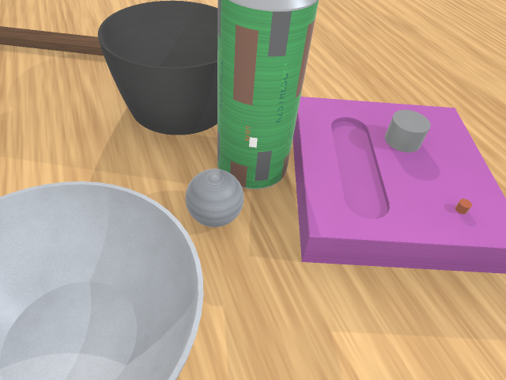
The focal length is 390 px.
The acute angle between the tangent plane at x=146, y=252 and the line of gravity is 41°.
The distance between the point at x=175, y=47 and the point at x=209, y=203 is 19 centimeters.
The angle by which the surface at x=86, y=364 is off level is 0°.
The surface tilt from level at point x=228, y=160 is 90°.
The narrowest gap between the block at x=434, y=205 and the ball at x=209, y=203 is 4 centimeters.
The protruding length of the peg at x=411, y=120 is 2 centimeters.
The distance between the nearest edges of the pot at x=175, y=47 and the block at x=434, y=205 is 5 centimeters.
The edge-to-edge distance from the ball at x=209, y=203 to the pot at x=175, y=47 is 6 centimeters.
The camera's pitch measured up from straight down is 43°.
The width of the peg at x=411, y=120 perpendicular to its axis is 3 centimeters.
